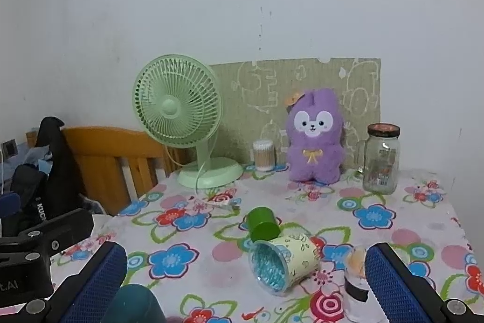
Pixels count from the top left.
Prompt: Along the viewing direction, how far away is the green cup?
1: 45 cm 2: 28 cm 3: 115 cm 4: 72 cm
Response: 1: 45 cm

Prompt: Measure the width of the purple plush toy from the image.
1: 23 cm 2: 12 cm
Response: 2: 12 cm

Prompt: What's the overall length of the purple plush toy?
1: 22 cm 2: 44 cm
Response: 1: 22 cm

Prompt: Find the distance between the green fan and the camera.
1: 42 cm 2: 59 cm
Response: 2: 59 cm

